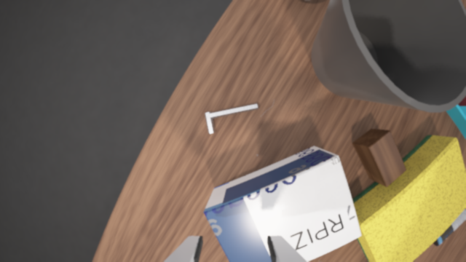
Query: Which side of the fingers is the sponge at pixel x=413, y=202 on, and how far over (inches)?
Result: My estimate is 5.0 inches right.
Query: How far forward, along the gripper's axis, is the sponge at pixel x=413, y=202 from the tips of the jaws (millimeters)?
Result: 25 millimeters ahead.
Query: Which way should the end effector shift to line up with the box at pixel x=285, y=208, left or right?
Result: Right, judging by the image.
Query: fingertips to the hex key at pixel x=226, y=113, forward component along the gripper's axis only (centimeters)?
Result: Estimated 6.5 centimeters.
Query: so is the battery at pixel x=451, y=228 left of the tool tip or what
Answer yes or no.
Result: no
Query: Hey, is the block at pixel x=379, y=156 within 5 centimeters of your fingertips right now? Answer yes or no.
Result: no
